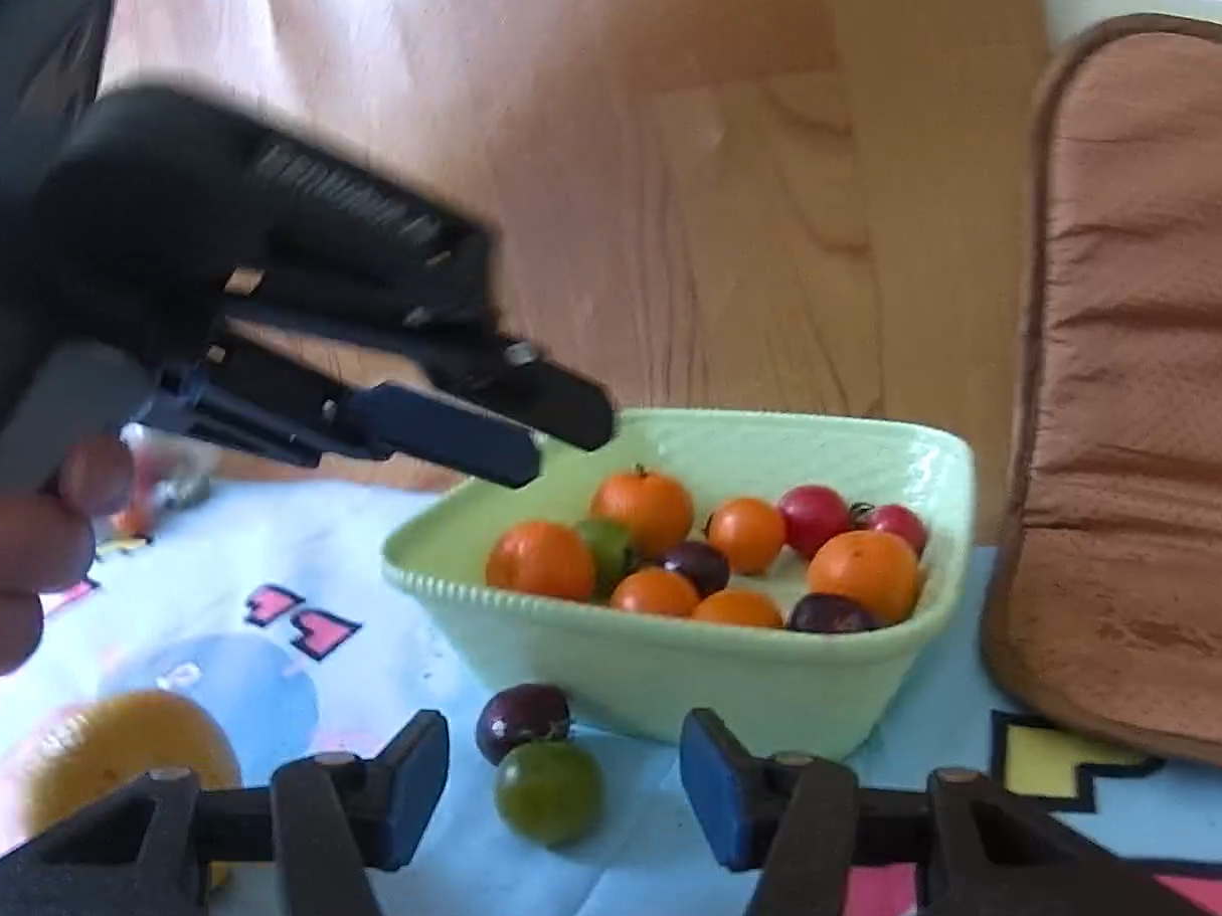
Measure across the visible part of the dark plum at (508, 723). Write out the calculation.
Actual size ≈ 2.7 cm
Opposite edges: (475, 736), (568, 702)
Size in the image = √((568 − 475)² + (736 − 702)²) = 99 px
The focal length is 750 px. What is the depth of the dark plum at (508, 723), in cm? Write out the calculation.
Distance = focal length × actual size ÷ size in the image = 750 × 2.7 ÷ 99 = 20.5 cm
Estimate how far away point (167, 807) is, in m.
0.07
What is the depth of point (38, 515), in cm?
11.3
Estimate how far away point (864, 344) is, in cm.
31.1
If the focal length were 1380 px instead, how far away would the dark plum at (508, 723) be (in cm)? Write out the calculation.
Distance = focal length × actual size ÷ size in the image = 1380 × 2.7 ÷ 99 = 37.6 cm
